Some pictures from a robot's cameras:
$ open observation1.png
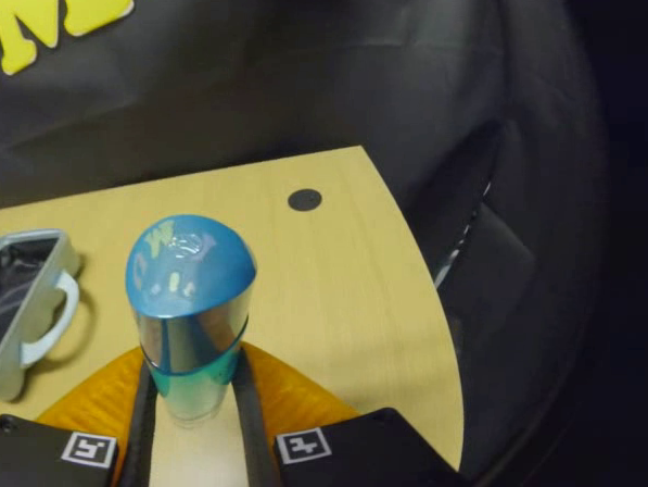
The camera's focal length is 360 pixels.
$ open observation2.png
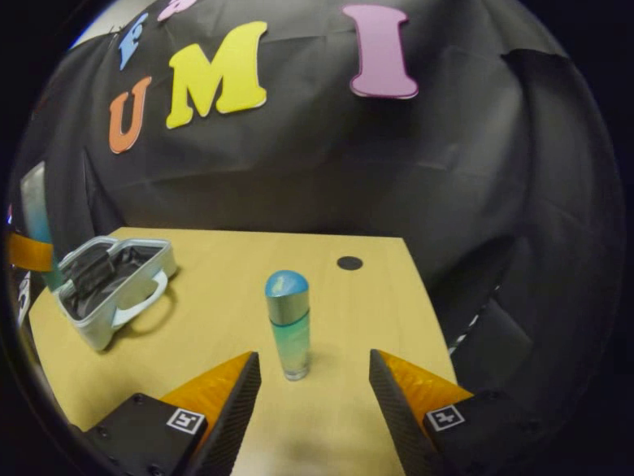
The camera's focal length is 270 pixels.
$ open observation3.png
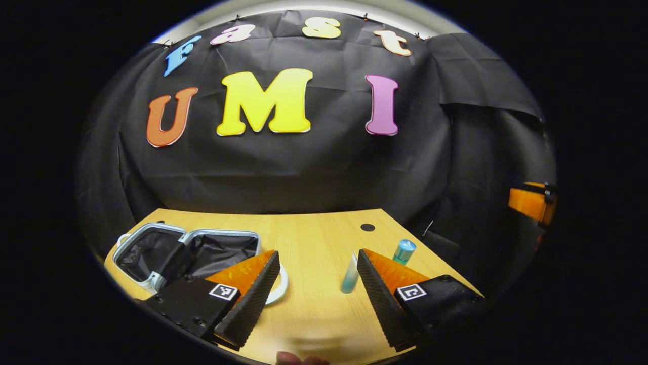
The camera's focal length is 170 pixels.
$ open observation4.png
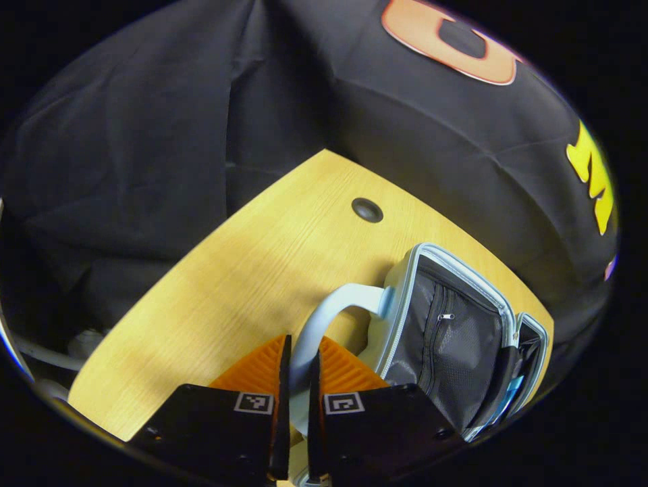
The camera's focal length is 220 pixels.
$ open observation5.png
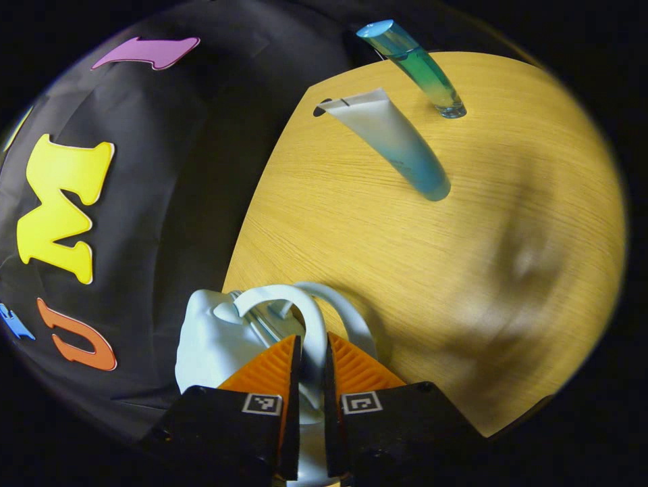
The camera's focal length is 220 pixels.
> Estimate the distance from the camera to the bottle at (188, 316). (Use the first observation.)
78 mm
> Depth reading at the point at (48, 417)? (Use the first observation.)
70 mm
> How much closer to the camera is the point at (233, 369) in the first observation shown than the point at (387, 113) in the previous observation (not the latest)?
174 mm
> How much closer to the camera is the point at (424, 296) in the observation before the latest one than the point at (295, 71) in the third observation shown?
228 mm
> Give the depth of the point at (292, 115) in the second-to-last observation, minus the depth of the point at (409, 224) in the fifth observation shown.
154 mm
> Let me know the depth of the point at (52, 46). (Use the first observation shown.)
434 mm
